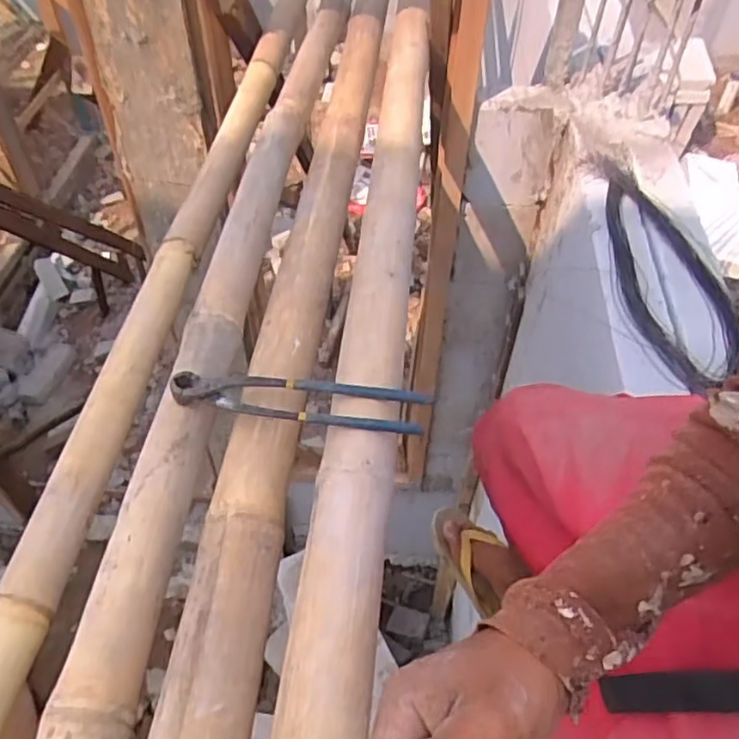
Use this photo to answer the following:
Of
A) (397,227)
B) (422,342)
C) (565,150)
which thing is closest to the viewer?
(397,227)

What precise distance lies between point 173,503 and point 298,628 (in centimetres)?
14.8

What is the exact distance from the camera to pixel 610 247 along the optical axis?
88.3 centimetres

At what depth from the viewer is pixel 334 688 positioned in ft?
1.37

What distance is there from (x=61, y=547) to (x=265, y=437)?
0.18m

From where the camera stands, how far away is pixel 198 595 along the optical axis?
0.48 m

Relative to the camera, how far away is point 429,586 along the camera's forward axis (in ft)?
8.65

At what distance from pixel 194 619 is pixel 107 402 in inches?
9.02

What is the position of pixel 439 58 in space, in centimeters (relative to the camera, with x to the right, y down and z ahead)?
(12.0, -53.1, 113.5)

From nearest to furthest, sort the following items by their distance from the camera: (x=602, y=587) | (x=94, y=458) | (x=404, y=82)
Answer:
(x=602, y=587) → (x=94, y=458) → (x=404, y=82)

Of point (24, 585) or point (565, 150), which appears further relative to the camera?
point (565, 150)

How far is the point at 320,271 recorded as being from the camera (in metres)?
0.72

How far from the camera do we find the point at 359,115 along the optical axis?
943 mm

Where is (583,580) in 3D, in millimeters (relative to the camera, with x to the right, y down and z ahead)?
(105, 104, 323)

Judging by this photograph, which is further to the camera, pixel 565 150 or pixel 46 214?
pixel 46 214

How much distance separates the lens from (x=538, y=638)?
0.31 meters

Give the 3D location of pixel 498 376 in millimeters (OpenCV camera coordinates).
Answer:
(304, 17, 1549)

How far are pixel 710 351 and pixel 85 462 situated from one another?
0.66m

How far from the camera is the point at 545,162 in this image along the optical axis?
1.20m

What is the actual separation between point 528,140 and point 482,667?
1.06 meters

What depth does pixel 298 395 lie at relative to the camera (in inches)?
22.95

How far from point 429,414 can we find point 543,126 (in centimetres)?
76.1

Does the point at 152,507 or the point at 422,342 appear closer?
the point at 152,507
